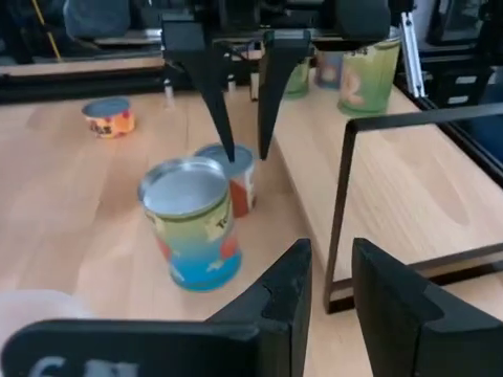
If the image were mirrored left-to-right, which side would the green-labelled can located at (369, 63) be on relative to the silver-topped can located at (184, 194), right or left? left
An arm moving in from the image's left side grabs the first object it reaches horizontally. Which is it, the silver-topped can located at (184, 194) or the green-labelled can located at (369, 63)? the silver-topped can
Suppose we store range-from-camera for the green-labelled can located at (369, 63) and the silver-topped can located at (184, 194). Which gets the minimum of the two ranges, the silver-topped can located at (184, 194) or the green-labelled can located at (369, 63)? the silver-topped can
